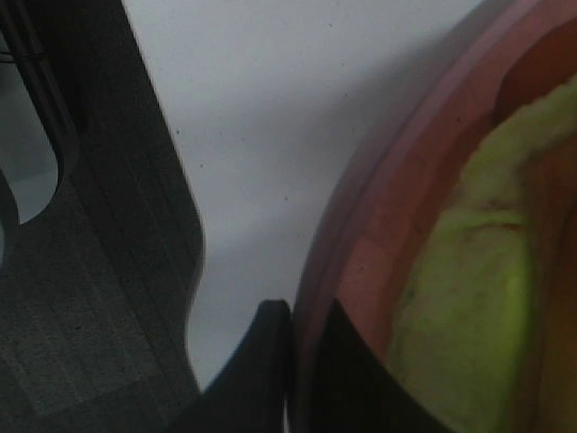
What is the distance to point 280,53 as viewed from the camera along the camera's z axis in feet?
0.682

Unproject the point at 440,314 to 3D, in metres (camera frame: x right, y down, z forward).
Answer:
(0.037, 0.024, 0.129)

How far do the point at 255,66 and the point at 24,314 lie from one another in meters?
0.999

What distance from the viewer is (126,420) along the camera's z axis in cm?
117.5

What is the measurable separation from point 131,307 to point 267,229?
0.922 meters

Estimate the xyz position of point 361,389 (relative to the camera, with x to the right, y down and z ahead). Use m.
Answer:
(0.011, 0.026, 0.081)

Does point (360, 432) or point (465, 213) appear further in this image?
point (465, 213)

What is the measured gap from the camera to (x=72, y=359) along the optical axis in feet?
3.604

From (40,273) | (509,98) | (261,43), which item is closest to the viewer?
(509,98)

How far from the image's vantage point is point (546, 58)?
117mm

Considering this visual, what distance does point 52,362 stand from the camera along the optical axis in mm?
1092

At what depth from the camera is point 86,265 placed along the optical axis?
40.70 inches

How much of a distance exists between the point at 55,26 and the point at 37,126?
1.237 feet

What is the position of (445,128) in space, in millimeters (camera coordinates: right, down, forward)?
(35, -20, 118)

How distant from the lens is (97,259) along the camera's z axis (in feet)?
3.393

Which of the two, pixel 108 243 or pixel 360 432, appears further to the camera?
pixel 108 243

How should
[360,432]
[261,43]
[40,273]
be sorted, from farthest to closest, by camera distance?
1. [40,273]
2. [261,43]
3. [360,432]

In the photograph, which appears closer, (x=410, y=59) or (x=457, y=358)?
(x=457, y=358)

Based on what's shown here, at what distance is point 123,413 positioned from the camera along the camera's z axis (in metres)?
1.165

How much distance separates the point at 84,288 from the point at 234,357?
3.411 ft

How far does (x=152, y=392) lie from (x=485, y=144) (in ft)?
3.808

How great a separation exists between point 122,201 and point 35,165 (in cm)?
40.5

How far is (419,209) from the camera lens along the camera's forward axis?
123mm
